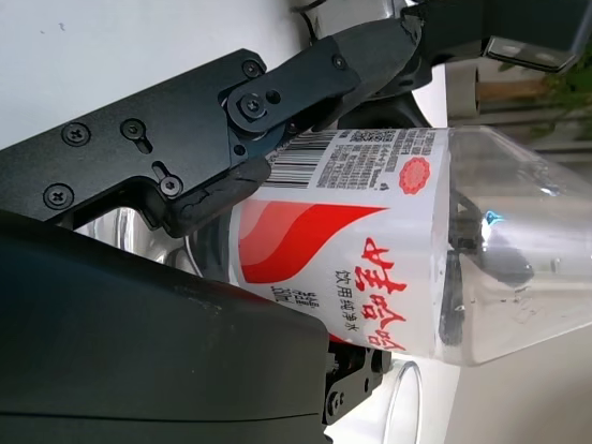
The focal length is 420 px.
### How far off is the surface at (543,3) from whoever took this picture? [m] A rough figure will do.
It's roughly 0.20 m from the lens.

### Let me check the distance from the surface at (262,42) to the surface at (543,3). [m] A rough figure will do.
roughly 0.14 m

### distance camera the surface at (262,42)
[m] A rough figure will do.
Around 0.22 m.

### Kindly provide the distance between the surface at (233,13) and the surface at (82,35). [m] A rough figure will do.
Around 0.08 m.

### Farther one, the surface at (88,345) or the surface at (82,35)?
The surface at (82,35) is farther.

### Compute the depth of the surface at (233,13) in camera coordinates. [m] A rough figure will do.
Approximately 0.20 m.

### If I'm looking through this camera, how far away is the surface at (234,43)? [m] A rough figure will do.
It's roughly 0.20 m from the lens.

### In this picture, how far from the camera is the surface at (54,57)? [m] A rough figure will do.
It's roughly 0.13 m from the lens.

